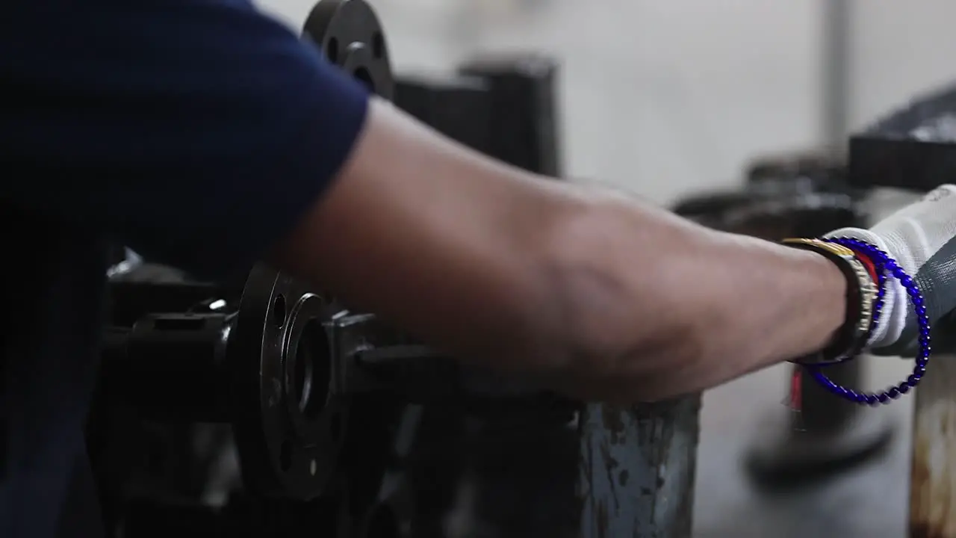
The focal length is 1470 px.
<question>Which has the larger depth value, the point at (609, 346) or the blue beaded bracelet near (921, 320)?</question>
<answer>The blue beaded bracelet near (921, 320).</answer>
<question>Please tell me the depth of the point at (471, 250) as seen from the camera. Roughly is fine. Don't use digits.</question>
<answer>Six hundred eleven millimetres.</answer>
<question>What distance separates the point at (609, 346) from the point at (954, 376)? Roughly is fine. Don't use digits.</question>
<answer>Three hundred eighty-nine millimetres.</answer>
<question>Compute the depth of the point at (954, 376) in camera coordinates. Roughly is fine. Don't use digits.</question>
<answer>Nine hundred thirty-five millimetres.</answer>
